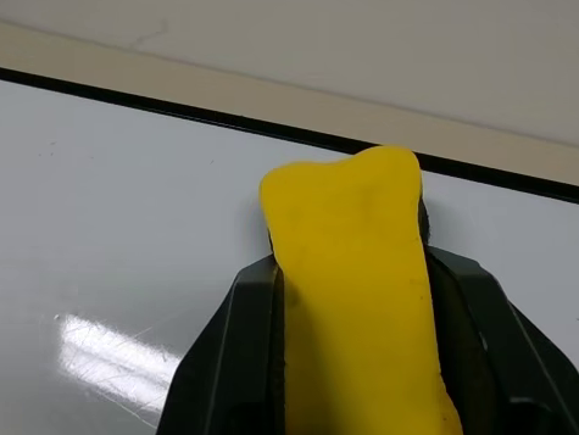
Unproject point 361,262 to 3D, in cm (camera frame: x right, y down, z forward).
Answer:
(1.3, 0.8, 8.8)

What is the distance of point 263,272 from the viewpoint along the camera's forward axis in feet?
0.298

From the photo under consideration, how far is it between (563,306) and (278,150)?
0.259ft

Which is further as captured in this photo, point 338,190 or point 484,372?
point 338,190

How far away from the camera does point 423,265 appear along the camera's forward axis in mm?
85

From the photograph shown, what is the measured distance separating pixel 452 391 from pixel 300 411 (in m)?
0.024

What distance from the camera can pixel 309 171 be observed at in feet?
0.353

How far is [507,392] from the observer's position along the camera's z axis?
6.2 cm

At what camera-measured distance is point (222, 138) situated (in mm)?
136

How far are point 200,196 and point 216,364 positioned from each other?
6.4cm

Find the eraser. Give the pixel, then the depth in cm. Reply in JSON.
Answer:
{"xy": [356, 300], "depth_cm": 8.4}

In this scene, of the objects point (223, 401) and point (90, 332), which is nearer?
point (223, 401)

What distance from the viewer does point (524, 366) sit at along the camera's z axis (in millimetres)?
65

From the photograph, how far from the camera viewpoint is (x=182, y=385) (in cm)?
6.5

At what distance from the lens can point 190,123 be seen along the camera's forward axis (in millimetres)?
139

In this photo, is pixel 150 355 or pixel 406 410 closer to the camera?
pixel 406 410

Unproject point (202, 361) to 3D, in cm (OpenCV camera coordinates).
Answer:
(-1.2, 2.1, 6.9)

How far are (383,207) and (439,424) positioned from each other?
0.042 m
